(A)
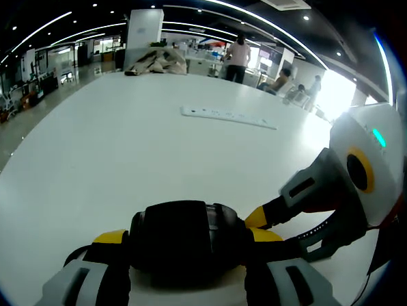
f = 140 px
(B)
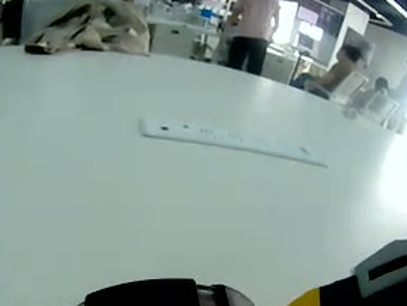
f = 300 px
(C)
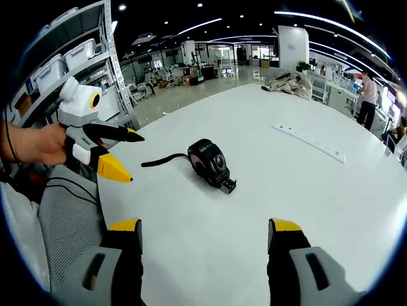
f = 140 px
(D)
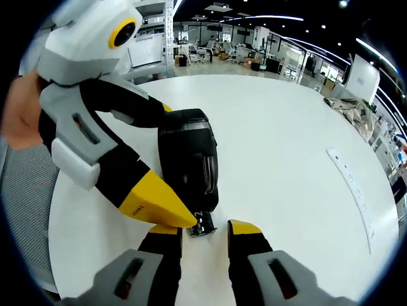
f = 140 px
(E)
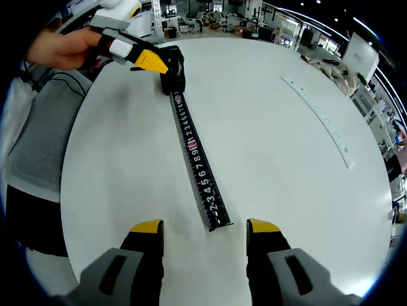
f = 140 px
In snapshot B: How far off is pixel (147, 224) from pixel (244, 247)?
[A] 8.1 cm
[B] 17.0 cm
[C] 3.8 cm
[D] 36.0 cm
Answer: [A]
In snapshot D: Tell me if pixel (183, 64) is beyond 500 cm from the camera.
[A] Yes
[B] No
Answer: [B]
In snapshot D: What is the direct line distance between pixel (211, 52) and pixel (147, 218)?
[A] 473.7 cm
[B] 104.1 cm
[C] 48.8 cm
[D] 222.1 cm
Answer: [A]
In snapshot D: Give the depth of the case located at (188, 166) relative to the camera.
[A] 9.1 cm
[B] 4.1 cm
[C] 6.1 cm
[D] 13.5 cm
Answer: [A]
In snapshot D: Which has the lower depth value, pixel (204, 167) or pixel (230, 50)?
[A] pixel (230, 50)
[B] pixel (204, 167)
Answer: [B]
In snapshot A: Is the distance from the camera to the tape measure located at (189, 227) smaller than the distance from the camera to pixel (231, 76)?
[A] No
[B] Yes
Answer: [B]
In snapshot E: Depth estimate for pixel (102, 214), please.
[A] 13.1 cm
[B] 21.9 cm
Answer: [A]
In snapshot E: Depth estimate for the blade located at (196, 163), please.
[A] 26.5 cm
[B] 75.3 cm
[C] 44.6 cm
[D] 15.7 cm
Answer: [D]
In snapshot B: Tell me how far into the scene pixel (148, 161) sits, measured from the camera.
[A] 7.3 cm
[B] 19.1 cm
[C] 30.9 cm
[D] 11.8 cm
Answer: [C]
